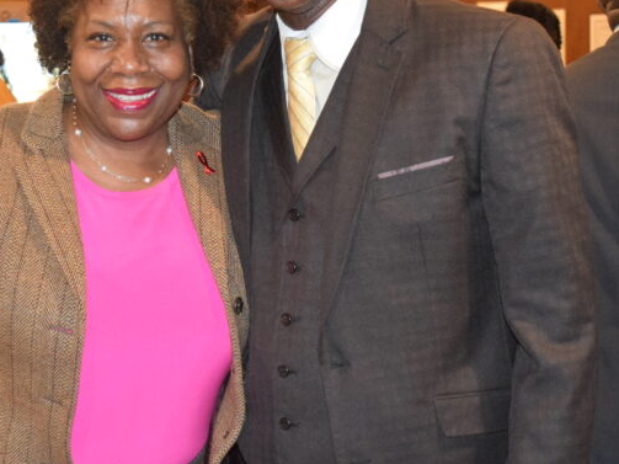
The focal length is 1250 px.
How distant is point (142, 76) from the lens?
6.32 ft

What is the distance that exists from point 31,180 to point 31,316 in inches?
8.4

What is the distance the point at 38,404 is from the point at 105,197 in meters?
0.34

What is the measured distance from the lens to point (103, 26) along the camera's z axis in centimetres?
193

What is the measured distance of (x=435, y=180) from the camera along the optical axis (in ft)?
5.68

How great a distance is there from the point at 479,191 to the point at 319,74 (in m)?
0.33

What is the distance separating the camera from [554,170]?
170cm

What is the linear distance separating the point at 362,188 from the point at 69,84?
60 cm

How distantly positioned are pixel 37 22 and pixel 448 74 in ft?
2.30

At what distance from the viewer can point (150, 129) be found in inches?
78.0

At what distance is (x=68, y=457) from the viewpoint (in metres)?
1.88

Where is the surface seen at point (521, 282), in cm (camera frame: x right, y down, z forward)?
(29, 7, 172)

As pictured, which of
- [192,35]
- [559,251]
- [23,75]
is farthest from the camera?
[23,75]

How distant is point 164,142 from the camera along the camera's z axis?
2.08 metres

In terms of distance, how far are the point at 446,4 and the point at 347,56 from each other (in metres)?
0.16

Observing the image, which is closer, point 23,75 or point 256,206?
point 256,206

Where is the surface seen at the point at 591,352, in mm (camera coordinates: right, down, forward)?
(385, 164, 1737)

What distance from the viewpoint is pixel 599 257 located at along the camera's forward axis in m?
2.51

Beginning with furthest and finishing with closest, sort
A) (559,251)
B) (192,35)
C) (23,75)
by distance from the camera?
(23,75) > (192,35) > (559,251)

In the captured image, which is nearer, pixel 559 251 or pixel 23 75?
pixel 559 251

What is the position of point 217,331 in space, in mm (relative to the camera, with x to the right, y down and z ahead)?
(-144, 155, 1946)

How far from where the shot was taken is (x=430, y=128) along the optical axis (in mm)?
1742
